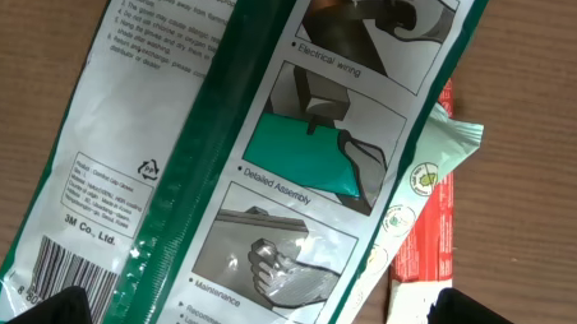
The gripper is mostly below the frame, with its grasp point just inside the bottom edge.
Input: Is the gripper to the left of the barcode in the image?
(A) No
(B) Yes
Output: (A)
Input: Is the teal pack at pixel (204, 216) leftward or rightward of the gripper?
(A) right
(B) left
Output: (B)
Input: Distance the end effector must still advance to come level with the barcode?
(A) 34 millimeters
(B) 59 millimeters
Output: (B)
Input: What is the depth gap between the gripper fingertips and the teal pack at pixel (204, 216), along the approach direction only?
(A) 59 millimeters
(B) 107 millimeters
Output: (A)
